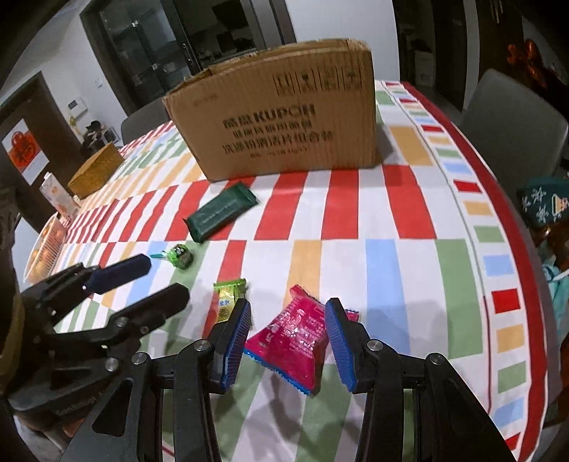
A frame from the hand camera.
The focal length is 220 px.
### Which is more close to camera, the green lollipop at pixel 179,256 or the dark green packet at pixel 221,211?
The green lollipop

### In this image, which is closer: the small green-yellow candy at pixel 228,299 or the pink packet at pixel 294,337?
The pink packet

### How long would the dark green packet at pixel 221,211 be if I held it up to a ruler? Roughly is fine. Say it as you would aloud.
Nine centimetres

